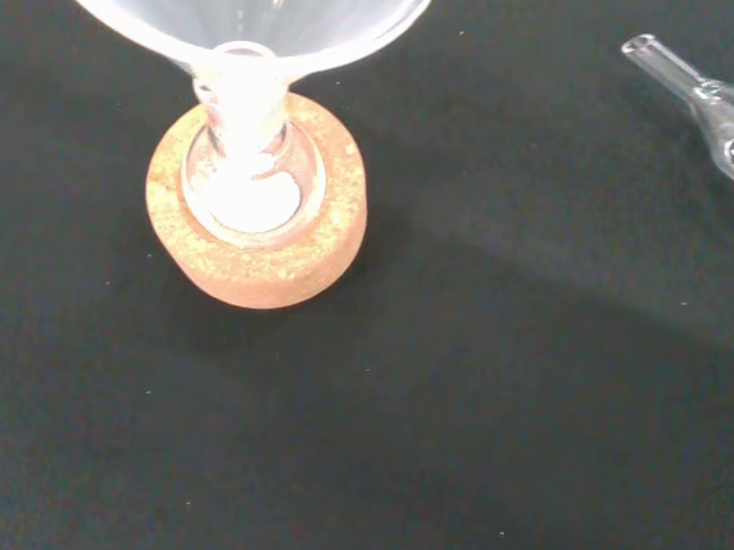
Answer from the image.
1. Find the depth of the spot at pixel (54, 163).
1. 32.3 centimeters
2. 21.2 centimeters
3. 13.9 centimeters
1
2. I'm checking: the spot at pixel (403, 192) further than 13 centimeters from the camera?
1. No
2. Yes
2
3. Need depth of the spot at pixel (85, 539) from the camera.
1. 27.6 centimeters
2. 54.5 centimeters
1
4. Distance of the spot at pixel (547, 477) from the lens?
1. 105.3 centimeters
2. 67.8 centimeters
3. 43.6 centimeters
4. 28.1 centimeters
4
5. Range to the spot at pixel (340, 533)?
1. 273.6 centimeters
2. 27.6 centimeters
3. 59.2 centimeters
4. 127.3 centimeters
2
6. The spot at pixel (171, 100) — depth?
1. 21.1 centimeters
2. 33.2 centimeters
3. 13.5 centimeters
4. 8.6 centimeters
2
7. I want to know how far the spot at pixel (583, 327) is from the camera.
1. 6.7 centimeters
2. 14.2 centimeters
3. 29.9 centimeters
3
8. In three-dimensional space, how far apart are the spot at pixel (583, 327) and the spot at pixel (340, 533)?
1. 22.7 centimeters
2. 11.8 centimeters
2
